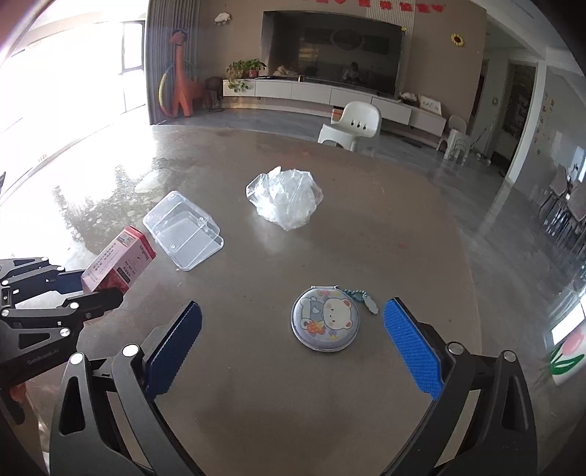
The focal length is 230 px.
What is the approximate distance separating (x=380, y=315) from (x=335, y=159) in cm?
33.2

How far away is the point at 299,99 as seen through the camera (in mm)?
2149

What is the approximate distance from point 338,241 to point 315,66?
8.498ft

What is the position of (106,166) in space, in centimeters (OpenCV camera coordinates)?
(-44.0, -17.8, 37.3)

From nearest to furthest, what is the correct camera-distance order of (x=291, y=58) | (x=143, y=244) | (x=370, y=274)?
1. (x=143, y=244)
2. (x=370, y=274)
3. (x=291, y=58)

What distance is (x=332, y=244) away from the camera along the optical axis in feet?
0.803

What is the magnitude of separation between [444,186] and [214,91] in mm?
2803

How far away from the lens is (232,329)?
16.4cm

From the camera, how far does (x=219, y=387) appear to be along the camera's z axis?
0.421 ft

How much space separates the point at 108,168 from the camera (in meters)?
0.363

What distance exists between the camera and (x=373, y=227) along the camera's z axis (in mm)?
273

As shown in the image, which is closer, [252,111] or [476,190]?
[476,190]

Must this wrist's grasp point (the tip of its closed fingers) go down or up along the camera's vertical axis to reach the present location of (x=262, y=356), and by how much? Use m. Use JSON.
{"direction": "down", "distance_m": 0.050}

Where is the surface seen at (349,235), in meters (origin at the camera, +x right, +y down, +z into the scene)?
(0.068, -0.007, 0.259)

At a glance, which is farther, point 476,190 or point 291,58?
point 291,58

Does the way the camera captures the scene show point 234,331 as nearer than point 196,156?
Yes

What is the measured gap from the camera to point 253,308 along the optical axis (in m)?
0.181

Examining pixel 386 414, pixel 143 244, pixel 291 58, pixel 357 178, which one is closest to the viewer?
pixel 386 414

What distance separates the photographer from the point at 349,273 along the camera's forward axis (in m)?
0.217

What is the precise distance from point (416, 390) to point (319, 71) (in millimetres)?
2734

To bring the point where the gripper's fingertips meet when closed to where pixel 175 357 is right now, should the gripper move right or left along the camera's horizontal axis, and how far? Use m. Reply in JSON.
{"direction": "left", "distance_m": 0.049}

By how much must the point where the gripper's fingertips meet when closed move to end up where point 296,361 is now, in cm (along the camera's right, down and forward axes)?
(0.2, 5.4, 2.1)

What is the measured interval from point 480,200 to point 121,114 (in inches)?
194.44

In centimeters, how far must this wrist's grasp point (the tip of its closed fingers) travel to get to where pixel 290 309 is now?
5.8

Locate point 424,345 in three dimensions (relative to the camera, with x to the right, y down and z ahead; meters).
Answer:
(0.050, 0.039, 0.067)

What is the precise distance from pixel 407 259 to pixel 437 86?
110.01 inches

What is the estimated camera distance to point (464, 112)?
5.842 ft
